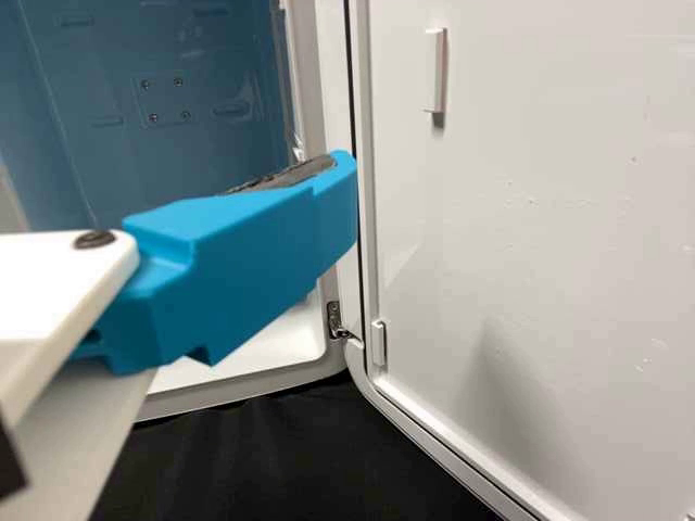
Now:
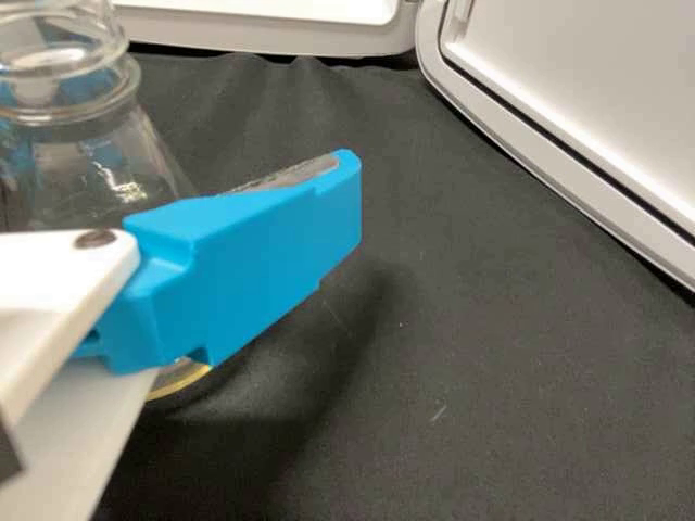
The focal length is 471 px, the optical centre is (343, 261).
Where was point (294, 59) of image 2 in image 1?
[246, 401]
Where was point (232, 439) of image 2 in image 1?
out of view
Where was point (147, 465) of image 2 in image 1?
out of view
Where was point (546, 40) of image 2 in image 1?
[451, 395]
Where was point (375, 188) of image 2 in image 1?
out of view
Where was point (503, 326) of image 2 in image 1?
out of view
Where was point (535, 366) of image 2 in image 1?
out of view
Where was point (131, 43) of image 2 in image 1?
hidden
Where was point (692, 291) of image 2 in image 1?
out of view
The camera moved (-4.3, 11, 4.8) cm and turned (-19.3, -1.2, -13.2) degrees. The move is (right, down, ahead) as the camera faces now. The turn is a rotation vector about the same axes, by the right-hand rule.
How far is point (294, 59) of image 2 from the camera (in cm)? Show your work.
In image 1: (246, 401)
Lens distortion: small
Corrected for the turn = (246, 401) rotated by (19.3, 1.2, 13.2) degrees = (249, 216)
Shift in y = 216 - 59 = 157 px
Pixels from centre = 216 - 261 = -45 px
Depth = (focal length * move down - pixels from centre * move ahead) / shift = (471 * 11 - (-45) * 4.8) / 157 = (5181 - (-216)) / 157 = 5397 / 157 = 34.4 cm
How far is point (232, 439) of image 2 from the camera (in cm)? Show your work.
In image 1: out of view, so can't triangulate
Estimated depth ~ 16.5 cm
